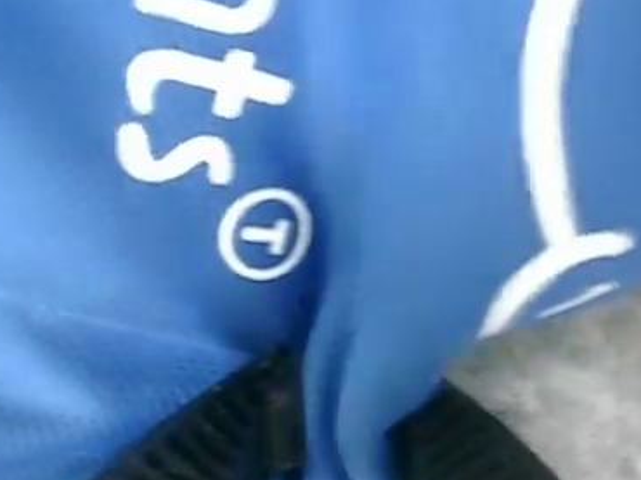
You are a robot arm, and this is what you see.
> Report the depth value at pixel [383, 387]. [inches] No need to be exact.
4 in
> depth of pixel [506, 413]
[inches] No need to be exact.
5 in
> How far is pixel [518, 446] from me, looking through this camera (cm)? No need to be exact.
10 cm
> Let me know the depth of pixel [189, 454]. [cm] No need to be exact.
10 cm
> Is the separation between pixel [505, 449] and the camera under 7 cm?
nope
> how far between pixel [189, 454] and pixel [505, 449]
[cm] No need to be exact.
4 cm
